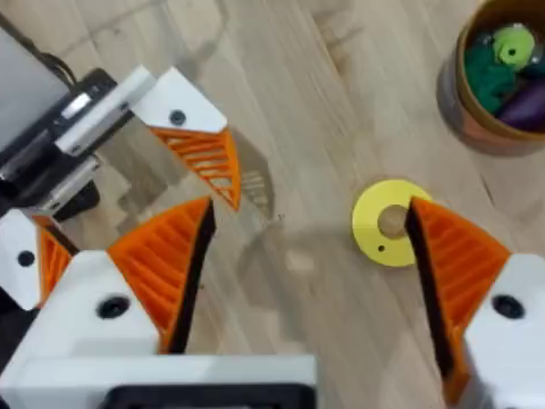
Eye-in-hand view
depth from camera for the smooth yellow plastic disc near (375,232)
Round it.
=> 42 centimetres
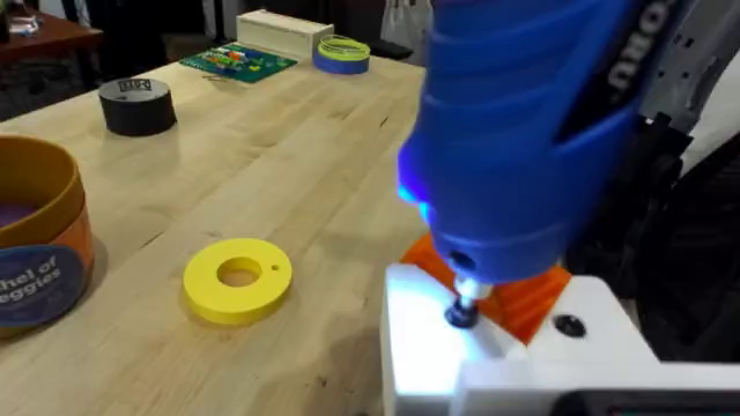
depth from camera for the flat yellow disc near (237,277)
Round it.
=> 37 centimetres
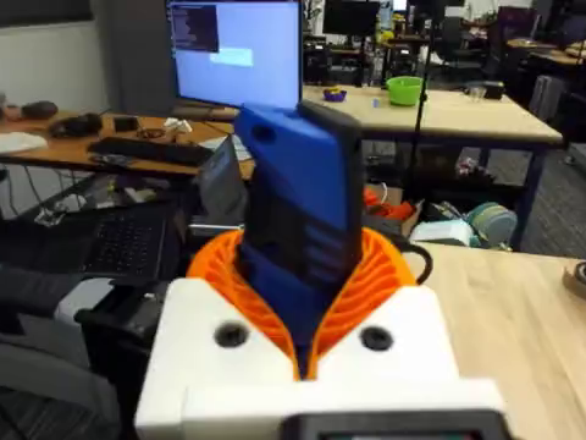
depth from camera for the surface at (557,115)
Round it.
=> 448 centimetres
